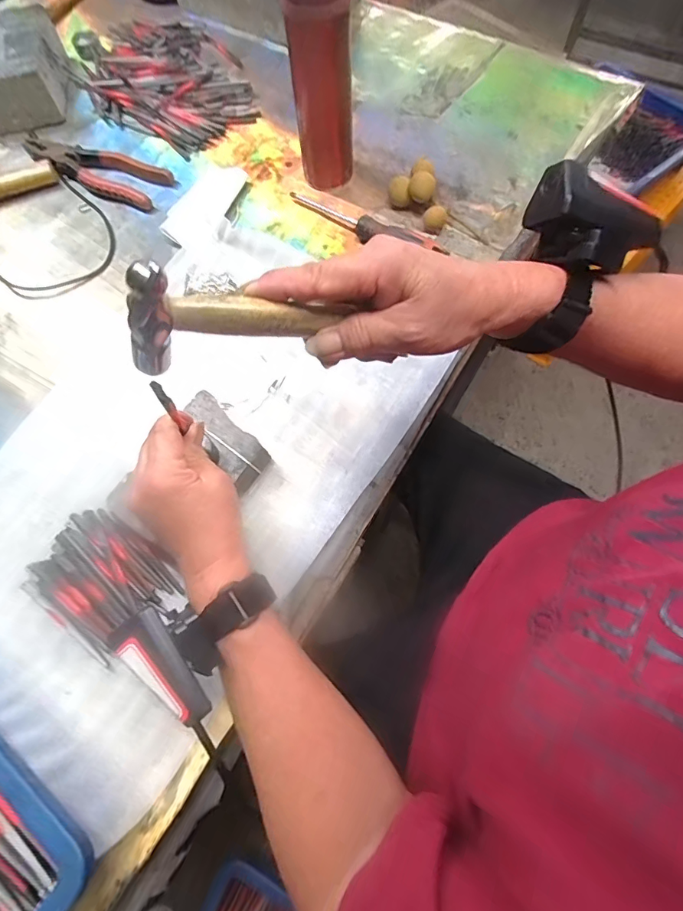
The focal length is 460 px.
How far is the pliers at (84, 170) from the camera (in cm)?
55.9
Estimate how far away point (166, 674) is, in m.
0.255
